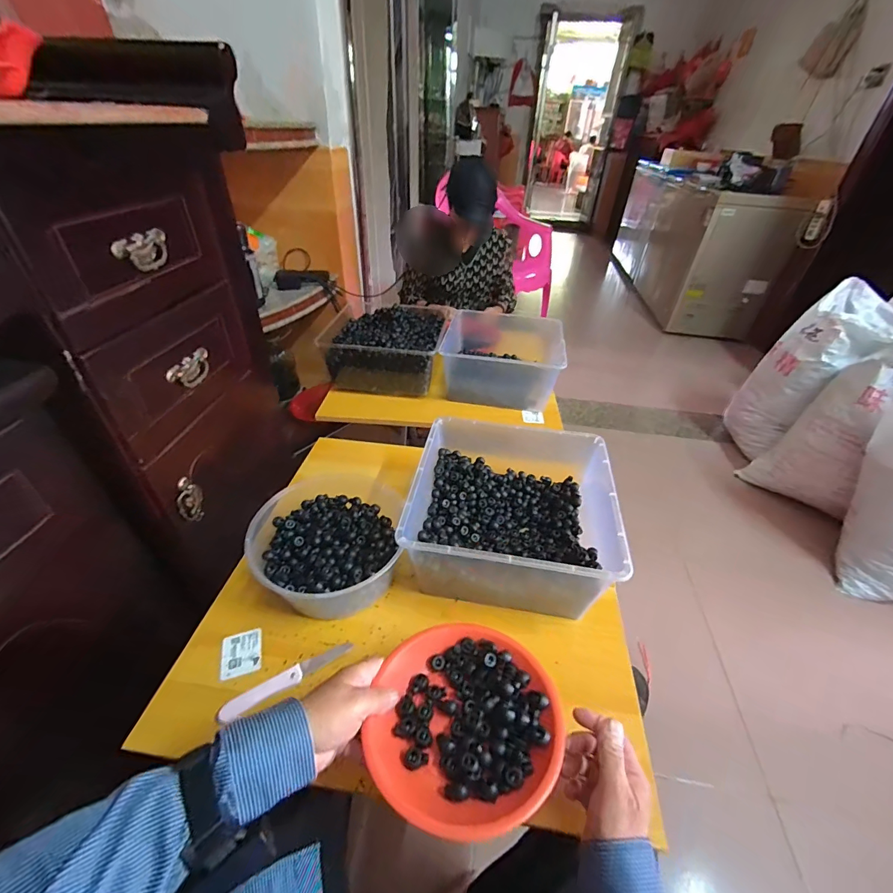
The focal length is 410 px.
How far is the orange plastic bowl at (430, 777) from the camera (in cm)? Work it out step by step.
Opposite edges: (462, 623), (462, 842)
True size parallel to the image plane ~ 22.5 cm
Size in the image = 842 - 623 = 219 px
Distance = focal length * true size / size in the image = 410 * 22.5 / 219 = 42.1 cm
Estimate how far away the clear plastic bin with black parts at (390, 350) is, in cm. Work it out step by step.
Opposite edges: (317, 340), (441, 340)
True size parallel to the image plane ~ 34.5 cm
Size in the image = 441 - 317 = 124 px
Distance = focal length * true size / size in the image = 410 * 34.5 / 124 = 114.1 cm
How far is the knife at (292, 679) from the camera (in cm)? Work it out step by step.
Opposite edges: (216, 719), (351, 645)
True size parallel to the image plane ~ 20.1 cm
Size in the image = sqrt((351 - 216)**2 + (719 - 645)**2) = 154 px
Distance = focal length * true size / size in the image = 410 * 20.1 / 154 = 53.5 cm
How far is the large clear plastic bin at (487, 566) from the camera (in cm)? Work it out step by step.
Opposite edges: (396, 530), (625, 530)
True size parallel to the image plane ~ 38.1 cm
Size in the image = 625 - 396 = 229 px
Distance = focal length * true size / size in the image = 410 * 38.1 / 229 = 68.2 cm
